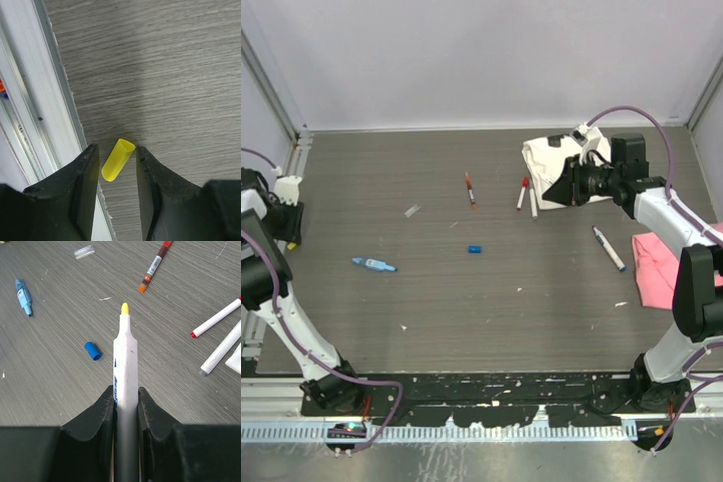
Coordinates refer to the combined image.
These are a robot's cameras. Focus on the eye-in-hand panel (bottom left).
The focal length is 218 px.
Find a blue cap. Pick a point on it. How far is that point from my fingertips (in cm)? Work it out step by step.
Where the fingertips would meet: pixel (125, 390), depth ≈ 14.9 cm
Blue cap: pixel (93, 351), depth ≈ 35.0 cm
Forward = object depth - fingertip depth = 35.0 - 14.9 = 20.1 cm
Right of the fingertips ≈ -5.6 cm
Down from the fingertips ≈ -3.9 cm
Straight-line distance = sqrt(forward^2 + right^2 + down^2) = sqrt(20.1^2 + (-5.6)^2 + (-3.9)^2) = 21.2 cm
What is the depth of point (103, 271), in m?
0.39
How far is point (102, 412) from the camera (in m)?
0.10
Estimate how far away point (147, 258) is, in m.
0.35
